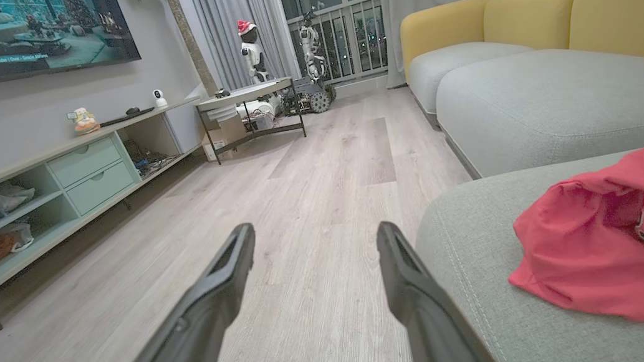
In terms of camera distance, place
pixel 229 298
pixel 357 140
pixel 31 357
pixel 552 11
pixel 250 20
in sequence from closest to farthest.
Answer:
pixel 229 298, pixel 31 357, pixel 552 11, pixel 357 140, pixel 250 20

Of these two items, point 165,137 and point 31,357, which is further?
point 165,137

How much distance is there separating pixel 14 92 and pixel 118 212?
85.0cm

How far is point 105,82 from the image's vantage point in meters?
2.065

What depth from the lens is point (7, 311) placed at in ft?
3.948

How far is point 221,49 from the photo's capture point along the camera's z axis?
11.302ft

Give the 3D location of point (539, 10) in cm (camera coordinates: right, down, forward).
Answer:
(110.6, -86.5, 158.2)

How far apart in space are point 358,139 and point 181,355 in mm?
2023

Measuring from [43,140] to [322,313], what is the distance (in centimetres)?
181.1

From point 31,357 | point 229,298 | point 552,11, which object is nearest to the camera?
point 229,298

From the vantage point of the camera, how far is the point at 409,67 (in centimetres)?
266.0

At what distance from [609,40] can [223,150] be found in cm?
221.9

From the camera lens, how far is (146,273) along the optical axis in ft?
3.931

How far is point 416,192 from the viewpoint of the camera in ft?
4.078

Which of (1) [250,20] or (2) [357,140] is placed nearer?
(2) [357,140]

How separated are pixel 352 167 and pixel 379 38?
8.442 ft

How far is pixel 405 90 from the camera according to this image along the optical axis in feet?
10.278

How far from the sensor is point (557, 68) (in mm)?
1021

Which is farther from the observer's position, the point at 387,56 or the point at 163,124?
the point at 387,56

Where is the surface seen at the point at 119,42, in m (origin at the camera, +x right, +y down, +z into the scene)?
(-1.443, -0.986, 2.149)

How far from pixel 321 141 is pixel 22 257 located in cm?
172.3

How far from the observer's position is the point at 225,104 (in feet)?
7.181

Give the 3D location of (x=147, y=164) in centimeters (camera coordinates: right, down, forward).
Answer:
(-116.8, -10.6, 204.1)
